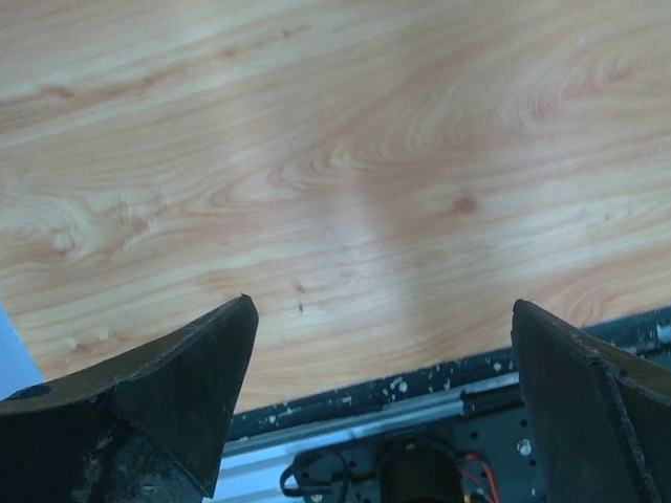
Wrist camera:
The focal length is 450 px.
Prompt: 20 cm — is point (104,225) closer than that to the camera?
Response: No.

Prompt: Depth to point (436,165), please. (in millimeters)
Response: 300 mm.

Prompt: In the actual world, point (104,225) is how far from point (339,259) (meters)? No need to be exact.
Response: 0.17 m.

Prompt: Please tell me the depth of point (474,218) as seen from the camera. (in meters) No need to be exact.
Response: 0.31 m.

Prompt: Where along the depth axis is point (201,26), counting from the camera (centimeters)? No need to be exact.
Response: 29 cm.

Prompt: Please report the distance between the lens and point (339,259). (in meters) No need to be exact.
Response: 0.33 m.

